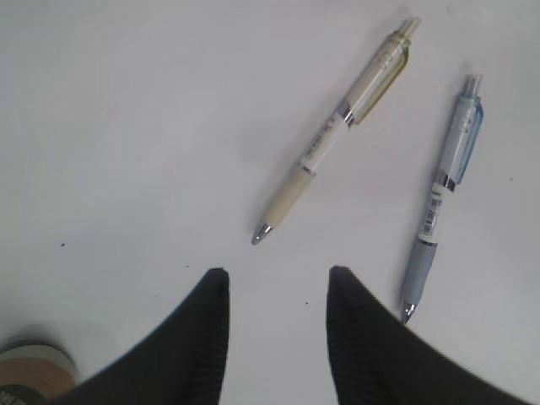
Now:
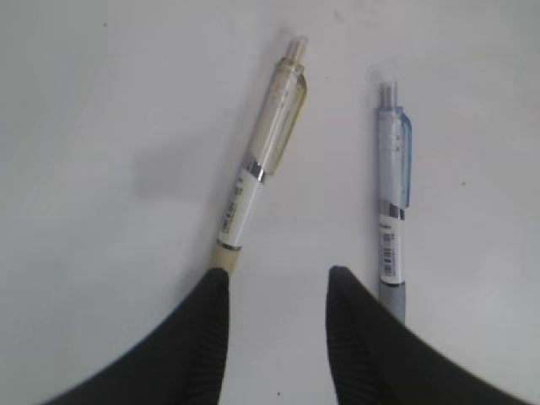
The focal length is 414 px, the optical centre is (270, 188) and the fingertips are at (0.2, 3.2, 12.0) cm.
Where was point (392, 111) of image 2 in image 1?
[471, 99]
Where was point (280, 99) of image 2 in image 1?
[385, 62]
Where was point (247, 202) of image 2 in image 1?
[332, 139]
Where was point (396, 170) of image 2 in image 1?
[460, 148]
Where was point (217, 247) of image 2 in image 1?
[298, 168]
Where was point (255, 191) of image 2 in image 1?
[341, 132]
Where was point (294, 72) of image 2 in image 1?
[402, 45]
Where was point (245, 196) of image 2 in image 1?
[332, 134]
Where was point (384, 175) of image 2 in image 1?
[448, 150]
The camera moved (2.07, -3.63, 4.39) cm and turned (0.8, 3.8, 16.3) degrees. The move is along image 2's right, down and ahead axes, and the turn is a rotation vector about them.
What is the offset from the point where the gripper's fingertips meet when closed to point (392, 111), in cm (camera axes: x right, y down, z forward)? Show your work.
Match in image 1: (471, 99)
Lens distortion: small
Corrected for the turn = (471, 99) rotated by (-0.8, -3.8, -16.3) degrees = (407, 60)
Parallax in y = 60 - 111 = -51 px
Pixels from centre = 60 - 188 = -128 px
Depth = (focal length * move down - pixels from centre * move ahead) / parallax = (414 * (-3.63) - (-128) * 4.39) / (-51) = (-1502.82 - (-561.92)) / (-51) = -940.9 / (-51) = 18.4 cm
Right of the camera = (x - centre x) * depth / focal length = (392 - 270) * 18.4 / 414 = 5.4 cm
Down from the camera = (y - centre y) * depth / focal length = (111 - 188) * 18.4 / 414 = -3.4 cm
From the fingertips = (right, down, depth) - fingertips = (5.4, -3.4, 18.4) - (0.2, 3.2, 12.0) = (5.2, -6.6, 6.4) cm
Between the fingers? no
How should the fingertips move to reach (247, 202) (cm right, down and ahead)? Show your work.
Match in image 1: (332, 139)
Lens distortion: small
Corrected for the turn = (332, 139) rotated by (-0.8, -3.8, -16.3) degrees = (289, 134)
Parallax in y = 134 - 202 = -68 px
Pixels from centre = 134 - 188 = -54 px
Depth = (focal length * move down - pixels from centre * move ahead) / parallax = (414 * (-3.63) - (-54) * 4.39) / (-68) = (-1502.82 - (-237.06)) / (-68) = -1265.76 / (-68) = 18.6 cm
Right of the camera = (x - centre x) * depth / focal length = (247 - 270) * 18.6 / 414 = -1.0 cm
Down from the camera = (y - centre y) * depth / focal length = (202 - 188) * 18.6 / 414 = 0.6 cm
From the fingertips = (right, down, depth) - fingertips = (-1.0, 0.6, 18.6) - (0.2, 3.2, 12.0) = (-1.2, -2.6, 6.6) cm
Between the fingers? no
